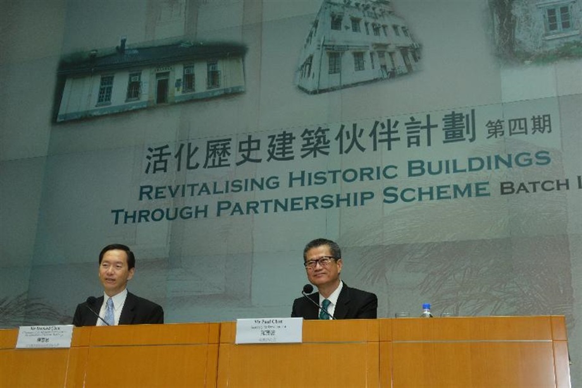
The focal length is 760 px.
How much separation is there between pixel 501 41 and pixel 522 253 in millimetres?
1266

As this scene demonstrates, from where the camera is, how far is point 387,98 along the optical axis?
4.59 m

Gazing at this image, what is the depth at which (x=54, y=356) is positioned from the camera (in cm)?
288

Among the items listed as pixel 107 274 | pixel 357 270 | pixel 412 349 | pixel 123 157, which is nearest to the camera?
pixel 412 349

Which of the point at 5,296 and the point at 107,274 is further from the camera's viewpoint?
the point at 5,296

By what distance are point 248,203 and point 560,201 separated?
1.82 meters

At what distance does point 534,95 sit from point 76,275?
3017mm

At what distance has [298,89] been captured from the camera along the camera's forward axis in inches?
191

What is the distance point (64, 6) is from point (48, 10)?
15 cm

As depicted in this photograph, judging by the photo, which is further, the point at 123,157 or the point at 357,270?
the point at 123,157

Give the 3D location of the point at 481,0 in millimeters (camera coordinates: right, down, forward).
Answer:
(1141, -1159, 4555)

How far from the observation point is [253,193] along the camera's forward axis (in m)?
4.71

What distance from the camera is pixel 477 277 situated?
13.2ft

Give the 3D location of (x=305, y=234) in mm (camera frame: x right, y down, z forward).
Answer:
(84, 241, 4508)

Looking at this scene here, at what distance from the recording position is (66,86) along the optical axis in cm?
549

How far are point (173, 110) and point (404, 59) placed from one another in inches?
62.4

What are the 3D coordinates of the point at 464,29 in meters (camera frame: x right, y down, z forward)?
(1.03, -0.98, 4.54)

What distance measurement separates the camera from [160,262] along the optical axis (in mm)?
4777

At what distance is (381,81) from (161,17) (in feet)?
5.78

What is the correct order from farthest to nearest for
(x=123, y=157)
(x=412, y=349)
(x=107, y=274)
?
(x=123, y=157)
(x=107, y=274)
(x=412, y=349)

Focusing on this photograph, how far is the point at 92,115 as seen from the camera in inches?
209

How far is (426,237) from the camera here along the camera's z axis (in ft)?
13.8

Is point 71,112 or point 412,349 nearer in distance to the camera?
point 412,349
